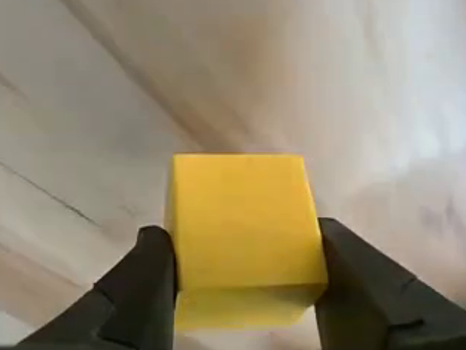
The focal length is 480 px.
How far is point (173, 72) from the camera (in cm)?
10.8
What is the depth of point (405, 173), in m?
0.137
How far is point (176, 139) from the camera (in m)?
0.123
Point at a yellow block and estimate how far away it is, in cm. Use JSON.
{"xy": [243, 239], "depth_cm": 9.4}
